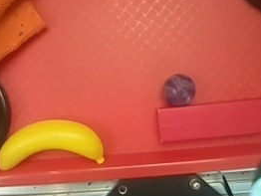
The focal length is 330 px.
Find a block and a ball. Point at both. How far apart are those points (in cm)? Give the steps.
Block: at (212, 121), depth ≈ 27.8 cm
Ball: at (180, 89), depth ≈ 26.8 cm
Offset in the image plane ≈ 3.9 cm
Depth offset = 27.8 - 26.8 = 1.0 cm
Straight-line distance = sqrt(offset in the image plane^2 + depth offset^2) = sqrt(3.9^2 + 1.0^2) = 4.0 cm
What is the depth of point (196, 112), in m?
0.277
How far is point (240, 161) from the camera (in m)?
0.279
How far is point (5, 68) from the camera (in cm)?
28.5
